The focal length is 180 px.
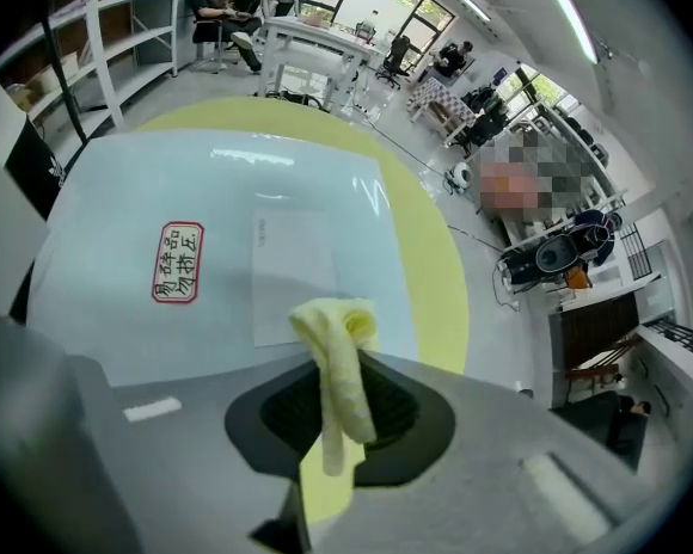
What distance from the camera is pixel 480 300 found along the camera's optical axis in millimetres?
1549

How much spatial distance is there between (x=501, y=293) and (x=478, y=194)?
1673mm

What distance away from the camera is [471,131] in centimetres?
255.3

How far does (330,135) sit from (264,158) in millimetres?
127

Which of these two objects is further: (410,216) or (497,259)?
(497,259)

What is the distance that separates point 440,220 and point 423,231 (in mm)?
63

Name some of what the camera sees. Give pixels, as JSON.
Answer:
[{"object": "red-bordered sticker", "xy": [178, 260]}, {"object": "cloth", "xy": [332, 343]}]

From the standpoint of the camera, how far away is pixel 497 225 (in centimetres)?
235.8

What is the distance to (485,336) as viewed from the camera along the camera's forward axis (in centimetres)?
145.3

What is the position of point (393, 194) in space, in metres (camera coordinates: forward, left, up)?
(0.258, -0.074, 0.128)

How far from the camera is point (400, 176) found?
0.28 metres

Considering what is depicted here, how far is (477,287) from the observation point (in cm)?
157.0

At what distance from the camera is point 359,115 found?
1602 mm

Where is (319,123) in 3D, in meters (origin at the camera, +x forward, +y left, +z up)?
(0.241, 0.045, 0.256)

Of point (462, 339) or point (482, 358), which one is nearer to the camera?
point (462, 339)

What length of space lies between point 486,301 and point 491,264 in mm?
560

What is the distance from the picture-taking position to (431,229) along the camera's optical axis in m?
0.28

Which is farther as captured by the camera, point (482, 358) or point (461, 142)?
point (461, 142)
